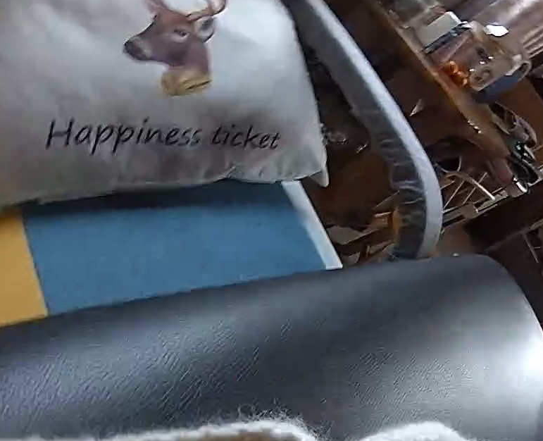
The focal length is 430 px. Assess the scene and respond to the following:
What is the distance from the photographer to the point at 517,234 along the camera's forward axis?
2341 millimetres

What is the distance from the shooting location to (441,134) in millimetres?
899

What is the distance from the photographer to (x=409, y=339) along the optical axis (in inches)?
10.29

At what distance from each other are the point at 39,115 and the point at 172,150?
14.5 cm

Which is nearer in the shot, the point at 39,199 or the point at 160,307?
the point at 160,307

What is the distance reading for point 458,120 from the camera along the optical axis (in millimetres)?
831

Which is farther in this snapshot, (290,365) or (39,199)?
(39,199)

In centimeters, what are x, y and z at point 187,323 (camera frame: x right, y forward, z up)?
(-3.4, 16.9, -4.0)

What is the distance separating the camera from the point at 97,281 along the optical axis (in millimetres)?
354

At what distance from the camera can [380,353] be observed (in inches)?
9.13

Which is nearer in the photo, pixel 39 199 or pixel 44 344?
pixel 44 344

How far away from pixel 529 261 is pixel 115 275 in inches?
99.68

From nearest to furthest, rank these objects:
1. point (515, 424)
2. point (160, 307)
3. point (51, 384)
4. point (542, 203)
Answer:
1. point (51, 384)
2. point (160, 307)
3. point (515, 424)
4. point (542, 203)

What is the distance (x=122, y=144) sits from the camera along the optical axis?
383mm

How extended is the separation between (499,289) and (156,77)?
1.469ft

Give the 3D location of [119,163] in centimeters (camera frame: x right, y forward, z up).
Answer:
(-14.1, 39.0, 5.9)

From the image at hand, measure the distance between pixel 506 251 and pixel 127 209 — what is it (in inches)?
98.50

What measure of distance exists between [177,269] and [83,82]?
0.201 metres

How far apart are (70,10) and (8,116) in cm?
11.0

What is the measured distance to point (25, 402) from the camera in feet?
0.358

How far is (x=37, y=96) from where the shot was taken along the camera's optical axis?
30.8cm

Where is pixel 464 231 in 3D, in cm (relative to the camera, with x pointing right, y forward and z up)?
(110.7, 236.4, -2.7)

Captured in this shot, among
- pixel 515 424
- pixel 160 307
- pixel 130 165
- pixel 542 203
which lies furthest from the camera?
pixel 542 203
